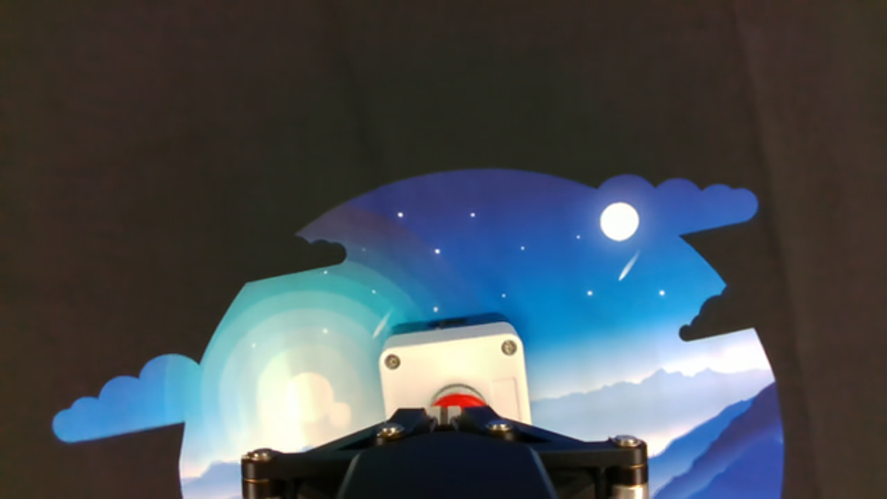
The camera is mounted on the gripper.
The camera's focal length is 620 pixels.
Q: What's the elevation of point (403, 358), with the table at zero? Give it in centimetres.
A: 6.4
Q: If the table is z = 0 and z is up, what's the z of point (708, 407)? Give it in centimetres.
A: 0.0
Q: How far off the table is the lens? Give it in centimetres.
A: 36.2
